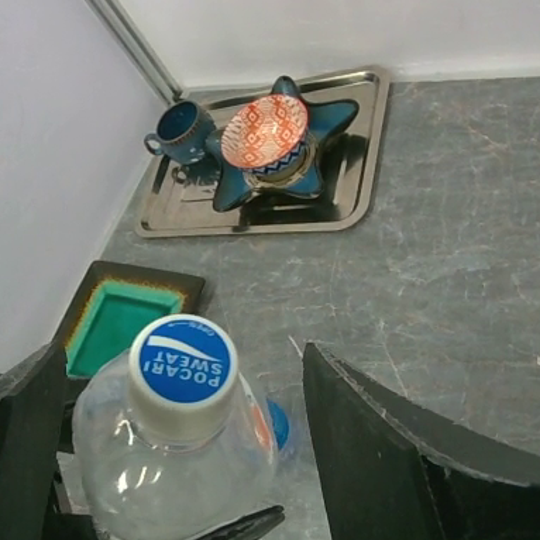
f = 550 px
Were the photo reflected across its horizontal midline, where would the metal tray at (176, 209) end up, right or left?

left

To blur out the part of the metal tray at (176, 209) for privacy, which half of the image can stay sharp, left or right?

right

